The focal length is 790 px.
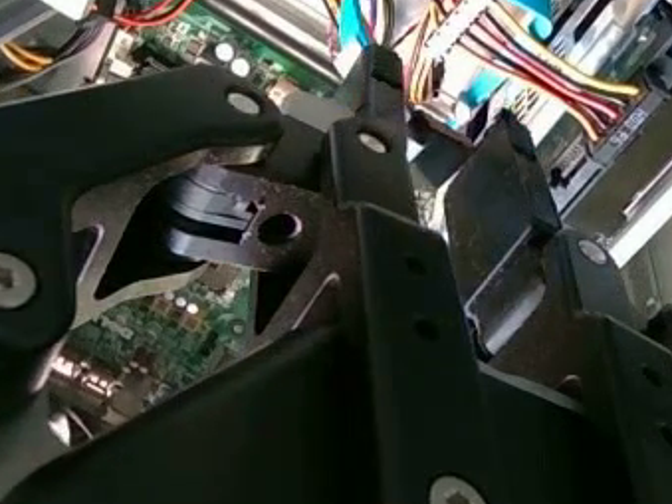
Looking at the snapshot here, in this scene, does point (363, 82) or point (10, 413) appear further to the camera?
point (363, 82)

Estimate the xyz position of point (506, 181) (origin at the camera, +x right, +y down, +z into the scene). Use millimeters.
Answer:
(31, -13, 140)

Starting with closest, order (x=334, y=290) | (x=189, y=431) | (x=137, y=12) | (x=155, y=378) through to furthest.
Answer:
(x=189, y=431)
(x=334, y=290)
(x=137, y=12)
(x=155, y=378)

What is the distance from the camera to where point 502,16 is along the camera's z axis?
172 mm

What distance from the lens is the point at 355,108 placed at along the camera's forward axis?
12.9cm

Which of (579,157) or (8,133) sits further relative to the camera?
(579,157)

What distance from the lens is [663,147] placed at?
19.3cm

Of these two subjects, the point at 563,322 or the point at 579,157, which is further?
the point at 579,157

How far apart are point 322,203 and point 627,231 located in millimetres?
126

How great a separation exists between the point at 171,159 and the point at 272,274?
2.8 cm

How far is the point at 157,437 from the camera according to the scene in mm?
69

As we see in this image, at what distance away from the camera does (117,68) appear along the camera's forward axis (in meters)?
0.346

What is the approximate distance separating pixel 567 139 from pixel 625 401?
0.125m

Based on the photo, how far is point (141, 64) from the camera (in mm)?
356

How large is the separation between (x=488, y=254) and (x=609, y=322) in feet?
0.122

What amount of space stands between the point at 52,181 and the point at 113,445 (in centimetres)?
3.1

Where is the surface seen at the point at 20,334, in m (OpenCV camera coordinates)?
(-0.027, 0.007, 0.069)

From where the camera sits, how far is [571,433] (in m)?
0.089

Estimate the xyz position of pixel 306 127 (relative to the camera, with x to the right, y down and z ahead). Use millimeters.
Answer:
(-5, -19, 121)

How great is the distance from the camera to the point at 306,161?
0.382 ft

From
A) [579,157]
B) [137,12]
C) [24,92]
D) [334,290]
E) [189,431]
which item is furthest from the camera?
[24,92]

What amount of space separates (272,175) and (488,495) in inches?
2.27

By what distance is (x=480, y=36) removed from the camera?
7.06 inches
